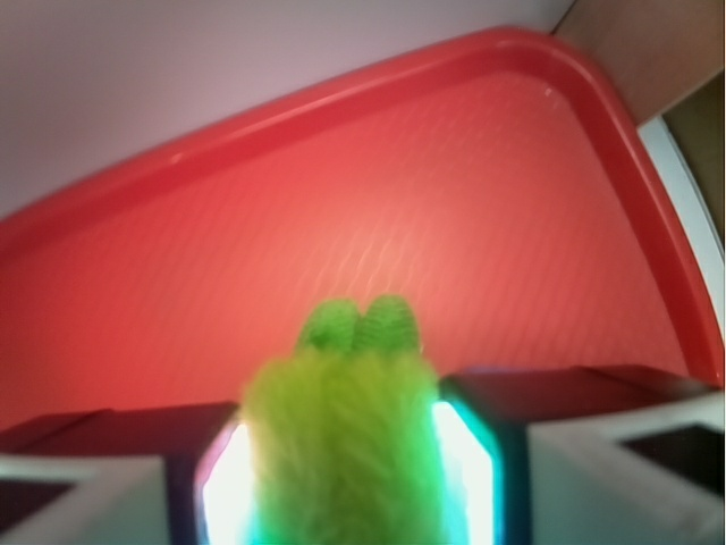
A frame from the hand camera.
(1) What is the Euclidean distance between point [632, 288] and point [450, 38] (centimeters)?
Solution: Looks like 16.2 cm.
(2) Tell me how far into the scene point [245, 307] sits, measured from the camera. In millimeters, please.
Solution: 185 mm from the camera.
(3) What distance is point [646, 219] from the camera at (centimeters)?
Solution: 18.3 cm from the camera.
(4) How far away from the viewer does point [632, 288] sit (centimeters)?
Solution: I'd say 18.8 cm.
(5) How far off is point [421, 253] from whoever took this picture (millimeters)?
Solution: Maybe 190 mm.
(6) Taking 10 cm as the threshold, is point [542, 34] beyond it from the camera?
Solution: yes
